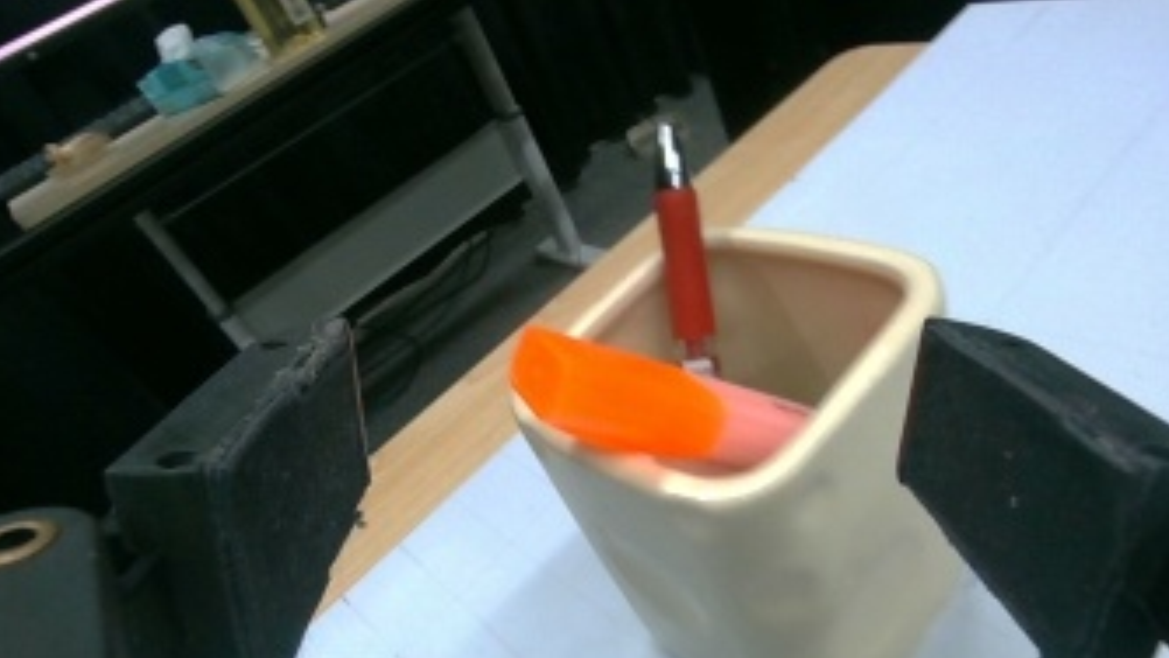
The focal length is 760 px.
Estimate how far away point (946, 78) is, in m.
0.440
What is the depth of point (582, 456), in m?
0.160
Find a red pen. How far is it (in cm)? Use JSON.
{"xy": [680, 225], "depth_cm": 19.6}
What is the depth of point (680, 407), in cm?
15.3
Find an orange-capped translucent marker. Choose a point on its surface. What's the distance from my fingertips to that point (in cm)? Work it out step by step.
Where the fingertips would meet: pixel (629, 385), depth: about 10.8 cm
Orange-capped translucent marker: pixel (635, 407), depth: about 14.8 cm
Ahead = object depth - fingertip depth = 14.8 - 10.8 = 4.0 cm
Right of the fingertips: about 0.3 cm
Down from the fingertips: about 0.3 cm
Straight-line distance = sqrt(ahead^2 + right^2 + down^2) = sqrt(4.0^2 + 0.3^2 + 0.3^2) = 4.0 cm
